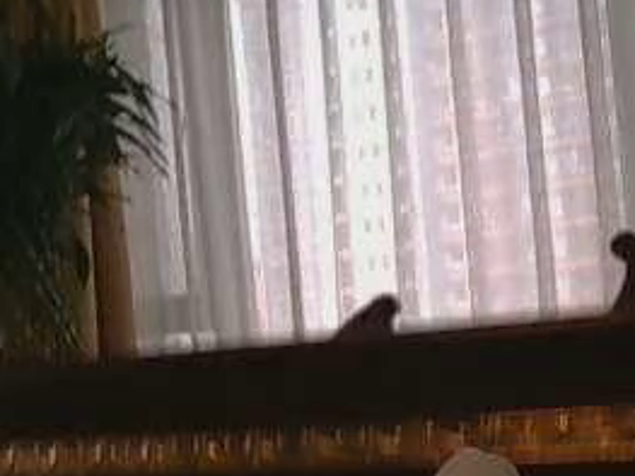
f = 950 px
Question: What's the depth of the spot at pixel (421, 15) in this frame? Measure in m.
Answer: around 2.759 m

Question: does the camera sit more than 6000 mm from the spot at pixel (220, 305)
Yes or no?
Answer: no

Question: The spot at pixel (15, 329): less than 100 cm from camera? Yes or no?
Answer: no

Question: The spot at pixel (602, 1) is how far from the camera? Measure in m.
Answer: around 2.529 m

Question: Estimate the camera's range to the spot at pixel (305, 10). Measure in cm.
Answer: around 293.0 cm

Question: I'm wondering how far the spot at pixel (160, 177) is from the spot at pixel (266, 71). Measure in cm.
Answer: around 49.3 cm

